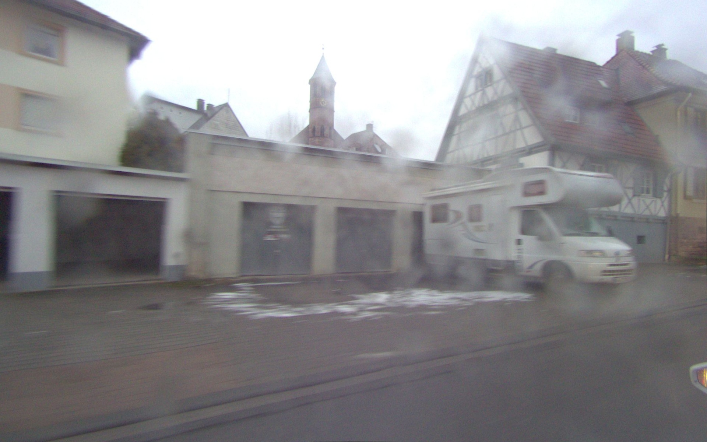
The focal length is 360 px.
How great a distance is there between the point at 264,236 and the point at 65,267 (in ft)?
20.1

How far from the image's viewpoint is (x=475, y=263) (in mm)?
10414

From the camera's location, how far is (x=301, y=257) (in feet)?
38.5

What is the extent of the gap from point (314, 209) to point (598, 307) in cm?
794

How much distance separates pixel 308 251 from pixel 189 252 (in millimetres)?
3556

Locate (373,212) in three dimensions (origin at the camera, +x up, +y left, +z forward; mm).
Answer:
(374, -606, 12910)

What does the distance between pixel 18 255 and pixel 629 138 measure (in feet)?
72.9

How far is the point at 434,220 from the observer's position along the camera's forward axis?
12163 mm

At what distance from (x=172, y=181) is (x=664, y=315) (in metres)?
11.1

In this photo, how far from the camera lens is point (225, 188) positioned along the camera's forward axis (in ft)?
34.4

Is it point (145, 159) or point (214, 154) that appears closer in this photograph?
point (214, 154)

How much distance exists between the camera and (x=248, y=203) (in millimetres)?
10957

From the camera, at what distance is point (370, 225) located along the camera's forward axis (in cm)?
1282

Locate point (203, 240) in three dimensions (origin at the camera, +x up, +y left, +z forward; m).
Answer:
(-0.44, 4.24, 10.09)

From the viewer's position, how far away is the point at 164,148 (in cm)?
1522

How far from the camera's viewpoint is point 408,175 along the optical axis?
13.2 metres

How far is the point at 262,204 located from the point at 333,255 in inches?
109

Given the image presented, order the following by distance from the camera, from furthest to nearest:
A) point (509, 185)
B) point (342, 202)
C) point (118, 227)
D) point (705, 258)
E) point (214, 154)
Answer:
point (705, 258) → point (118, 227) → point (342, 202) → point (214, 154) → point (509, 185)

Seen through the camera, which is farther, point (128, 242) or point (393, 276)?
point (128, 242)

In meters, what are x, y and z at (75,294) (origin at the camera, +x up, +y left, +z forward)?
(-1.40, 5.79, 7.48)

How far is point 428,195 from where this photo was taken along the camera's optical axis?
12424mm

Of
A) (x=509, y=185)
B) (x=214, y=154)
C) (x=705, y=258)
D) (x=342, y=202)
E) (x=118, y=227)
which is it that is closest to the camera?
(x=509, y=185)

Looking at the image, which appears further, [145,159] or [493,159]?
[493,159]
